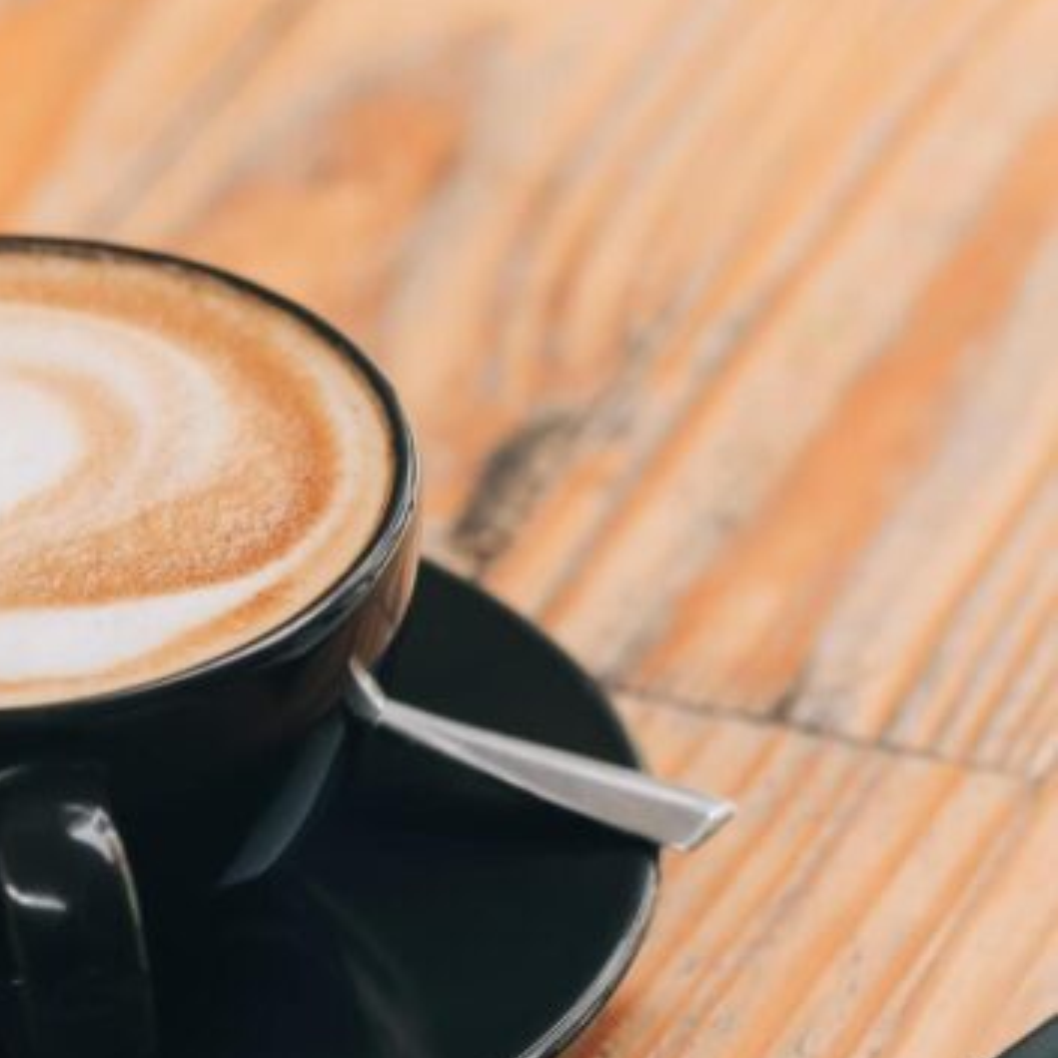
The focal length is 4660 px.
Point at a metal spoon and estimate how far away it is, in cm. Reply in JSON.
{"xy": [552, 774], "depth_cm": 54.2}
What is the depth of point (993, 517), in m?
0.624
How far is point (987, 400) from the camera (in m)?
0.643
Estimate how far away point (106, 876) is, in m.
0.489
